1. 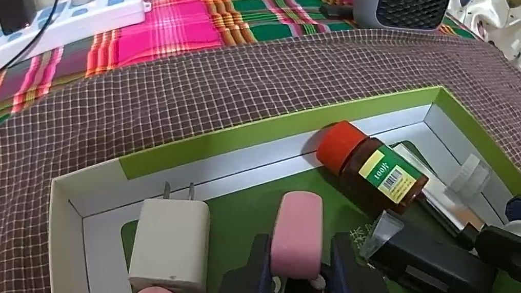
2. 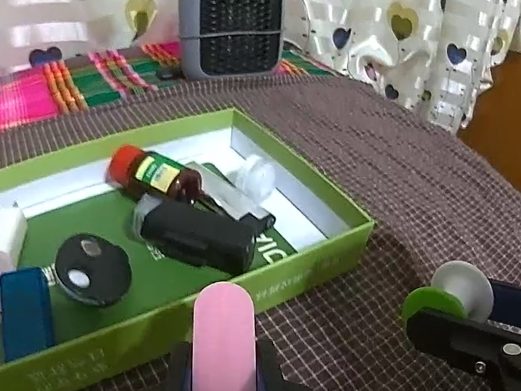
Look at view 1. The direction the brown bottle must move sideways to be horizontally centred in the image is left.
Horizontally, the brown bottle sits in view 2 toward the left.
